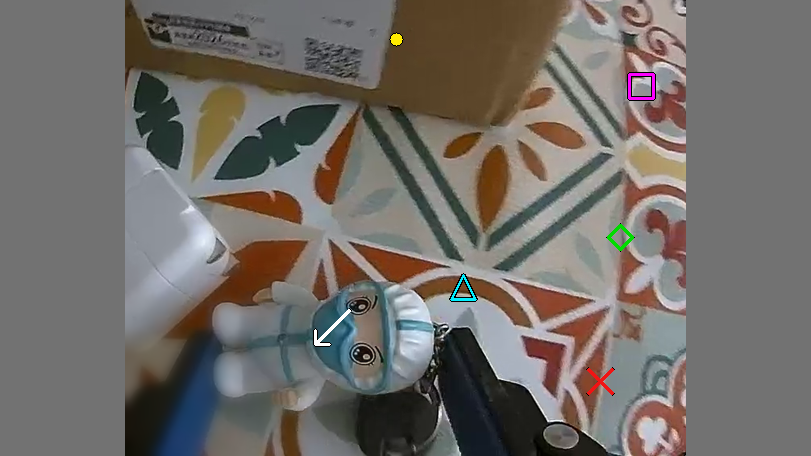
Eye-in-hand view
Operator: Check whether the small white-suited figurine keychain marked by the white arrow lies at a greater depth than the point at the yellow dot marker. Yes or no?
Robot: no
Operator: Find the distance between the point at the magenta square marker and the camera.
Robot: approximately 169 mm
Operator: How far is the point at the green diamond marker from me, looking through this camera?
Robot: approximately 150 mm
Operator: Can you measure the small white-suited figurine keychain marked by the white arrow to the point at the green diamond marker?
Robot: approximately 103 mm
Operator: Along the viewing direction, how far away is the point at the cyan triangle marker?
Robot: approximately 142 mm
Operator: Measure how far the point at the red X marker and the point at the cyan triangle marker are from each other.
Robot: approximately 51 mm
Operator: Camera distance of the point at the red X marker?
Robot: approximately 136 mm
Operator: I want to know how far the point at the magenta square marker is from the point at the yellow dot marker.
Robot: approximately 105 mm
